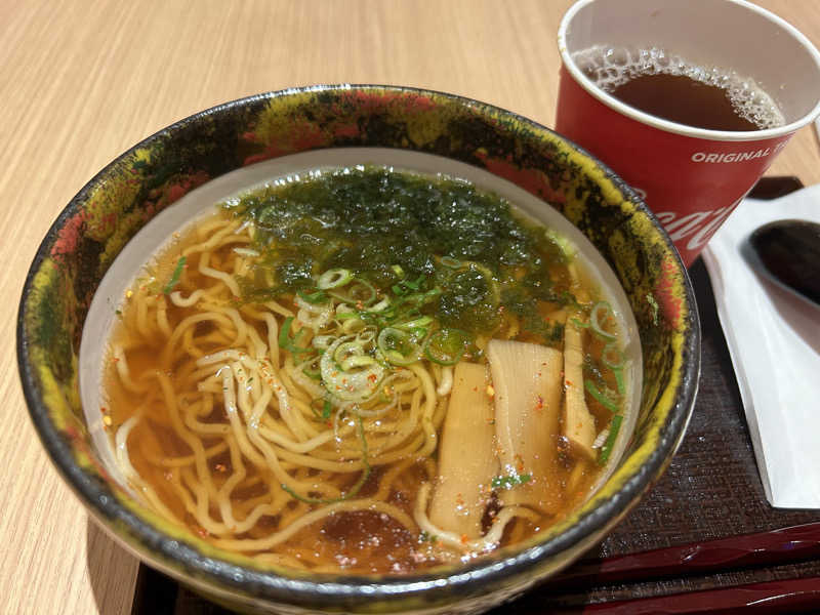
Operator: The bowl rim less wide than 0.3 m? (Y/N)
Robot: Y
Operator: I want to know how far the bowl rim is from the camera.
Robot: 0.182 m
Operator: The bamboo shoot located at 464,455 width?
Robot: 0.019 m
